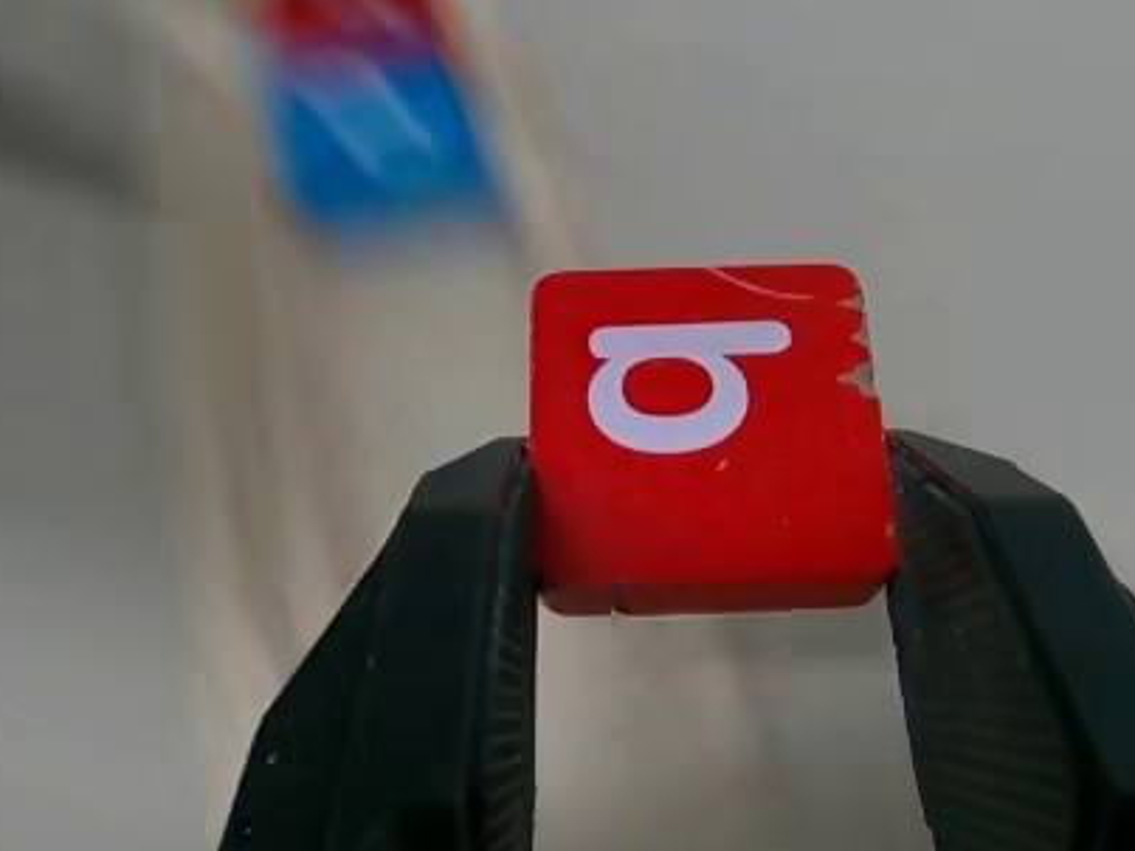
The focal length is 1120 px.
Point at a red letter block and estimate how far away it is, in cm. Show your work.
Location: (708, 440)
Opposite edges: (533, 445), (882, 434)
Size in the image = √((882 - 533)² + (445 - 434)²) = 349 px
True size ≈ 2.9 cm
Depth = focal length × true size / size in the image = 1120 × 2.9 / 349 = 9.3 cm
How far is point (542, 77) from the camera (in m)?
0.191
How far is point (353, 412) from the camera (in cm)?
15.2
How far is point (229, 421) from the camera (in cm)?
15.2
